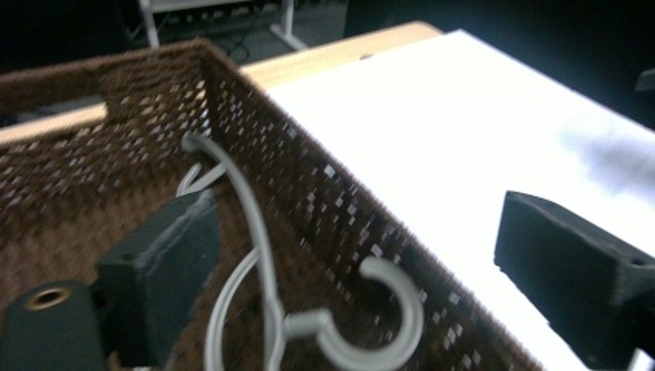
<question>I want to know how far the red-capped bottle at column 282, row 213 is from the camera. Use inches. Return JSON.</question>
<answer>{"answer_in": null}</answer>
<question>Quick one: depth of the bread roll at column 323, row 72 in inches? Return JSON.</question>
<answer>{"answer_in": null}</answer>
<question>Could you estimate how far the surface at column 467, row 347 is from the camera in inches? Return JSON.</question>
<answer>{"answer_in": 7.0}</answer>
